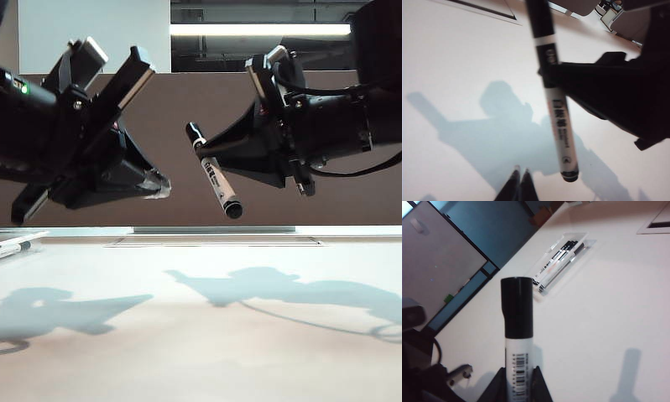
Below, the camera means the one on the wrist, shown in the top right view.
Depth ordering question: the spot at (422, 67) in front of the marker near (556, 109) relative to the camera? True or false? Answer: False.
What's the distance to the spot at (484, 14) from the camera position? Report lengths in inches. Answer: 15.4
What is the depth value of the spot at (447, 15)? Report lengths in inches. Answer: 12.6
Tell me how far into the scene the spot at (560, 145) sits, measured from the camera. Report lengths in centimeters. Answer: 14.4
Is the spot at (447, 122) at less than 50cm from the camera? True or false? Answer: True.
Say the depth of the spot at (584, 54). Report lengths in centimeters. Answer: 59.3
